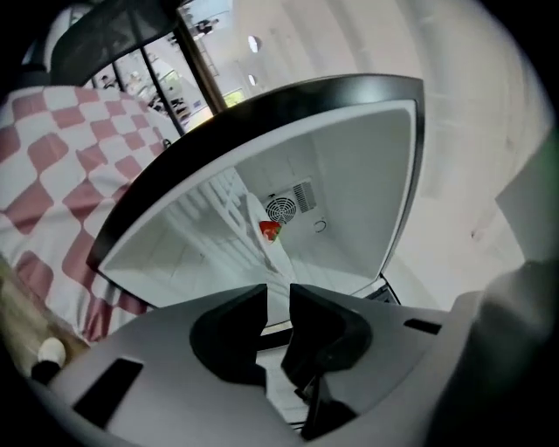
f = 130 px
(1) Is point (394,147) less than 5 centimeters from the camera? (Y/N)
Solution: N
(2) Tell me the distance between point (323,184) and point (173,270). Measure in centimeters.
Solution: Straight line: 39.8 centimeters.
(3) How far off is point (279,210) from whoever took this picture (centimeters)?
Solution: Around 32.7 centimeters.
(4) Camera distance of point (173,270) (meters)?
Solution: That's 0.221 meters.
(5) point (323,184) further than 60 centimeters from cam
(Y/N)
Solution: N
